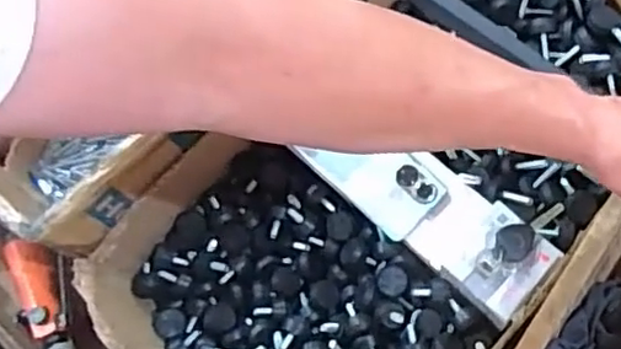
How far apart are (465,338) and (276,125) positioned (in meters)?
0.33

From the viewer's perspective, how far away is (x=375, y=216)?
0.70 meters

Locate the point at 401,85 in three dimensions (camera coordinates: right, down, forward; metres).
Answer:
(0.053, -0.051, 0.417)

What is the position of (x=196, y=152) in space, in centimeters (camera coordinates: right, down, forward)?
(-10.0, -1.9, 70.5)

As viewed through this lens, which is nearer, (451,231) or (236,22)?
(236,22)

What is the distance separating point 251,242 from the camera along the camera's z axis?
2.457ft

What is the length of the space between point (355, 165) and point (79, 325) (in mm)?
344

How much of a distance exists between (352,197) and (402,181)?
0.05 m

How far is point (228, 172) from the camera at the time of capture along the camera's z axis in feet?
2.48

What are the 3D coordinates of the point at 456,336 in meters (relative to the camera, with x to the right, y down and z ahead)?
(0.136, 0.151, 0.655)

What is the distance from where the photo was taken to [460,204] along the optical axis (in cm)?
68.6

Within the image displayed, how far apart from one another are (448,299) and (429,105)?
289mm

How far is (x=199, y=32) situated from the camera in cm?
37.8

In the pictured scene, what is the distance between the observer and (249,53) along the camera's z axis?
385mm

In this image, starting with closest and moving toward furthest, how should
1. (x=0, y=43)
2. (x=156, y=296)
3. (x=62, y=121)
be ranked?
(x=0, y=43)
(x=62, y=121)
(x=156, y=296)

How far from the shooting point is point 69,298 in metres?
0.83

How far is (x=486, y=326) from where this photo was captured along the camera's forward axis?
0.65 m

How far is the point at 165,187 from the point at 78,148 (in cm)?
17.6

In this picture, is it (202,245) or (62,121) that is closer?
(62,121)

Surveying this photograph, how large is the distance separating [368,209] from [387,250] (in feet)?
0.15

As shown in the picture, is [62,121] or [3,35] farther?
[62,121]

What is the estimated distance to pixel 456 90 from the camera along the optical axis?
0.43 m

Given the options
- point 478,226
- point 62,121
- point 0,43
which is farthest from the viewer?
point 478,226
